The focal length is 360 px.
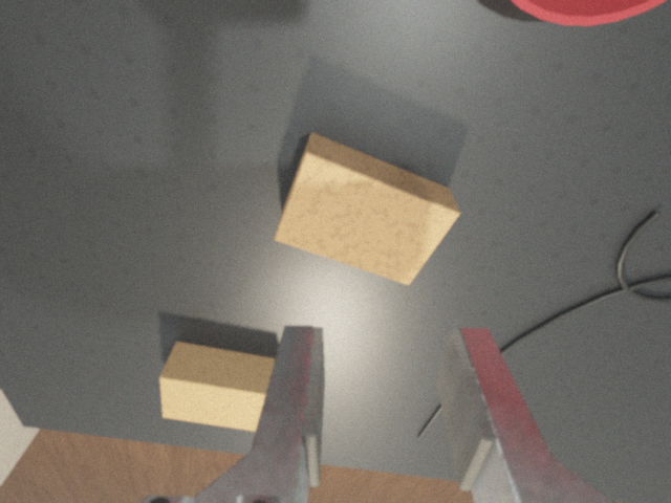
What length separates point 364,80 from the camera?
7.46 inches

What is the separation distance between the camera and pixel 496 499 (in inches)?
2.55

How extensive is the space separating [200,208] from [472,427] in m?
0.213

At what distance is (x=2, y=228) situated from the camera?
0.831 feet

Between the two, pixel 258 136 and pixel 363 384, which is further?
pixel 363 384

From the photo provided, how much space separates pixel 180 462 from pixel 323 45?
2444 millimetres

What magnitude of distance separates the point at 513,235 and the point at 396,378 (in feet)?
0.578

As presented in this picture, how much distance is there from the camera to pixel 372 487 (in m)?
2.189

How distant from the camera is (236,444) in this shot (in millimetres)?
431

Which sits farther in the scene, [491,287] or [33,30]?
[491,287]

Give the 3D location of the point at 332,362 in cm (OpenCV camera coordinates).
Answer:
(-0.2, 10.1, 33.2)

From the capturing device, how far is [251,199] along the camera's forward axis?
234 mm

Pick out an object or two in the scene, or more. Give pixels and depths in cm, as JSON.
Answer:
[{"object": "box", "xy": [364, 211], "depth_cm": 20.0}]

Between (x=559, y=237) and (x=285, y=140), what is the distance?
0.190 metres

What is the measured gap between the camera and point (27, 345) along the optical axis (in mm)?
330

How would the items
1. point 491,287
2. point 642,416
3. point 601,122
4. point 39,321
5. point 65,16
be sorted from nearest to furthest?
1. point 65,16
2. point 601,122
3. point 491,287
4. point 39,321
5. point 642,416

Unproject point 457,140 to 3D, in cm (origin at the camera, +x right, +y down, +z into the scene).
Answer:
(7.0, -6.3, 20.7)

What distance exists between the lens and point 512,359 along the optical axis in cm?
32.3
